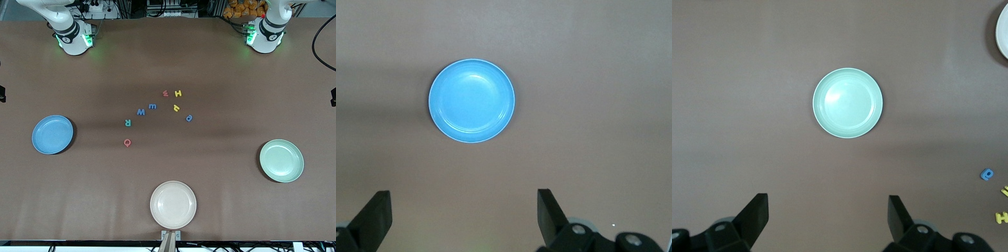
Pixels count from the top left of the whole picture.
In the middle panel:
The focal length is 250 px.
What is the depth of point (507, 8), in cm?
55.1
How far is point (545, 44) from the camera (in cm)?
57.6
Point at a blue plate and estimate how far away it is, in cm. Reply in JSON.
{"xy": [472, 101], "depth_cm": 58.9}
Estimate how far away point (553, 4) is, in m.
0.56
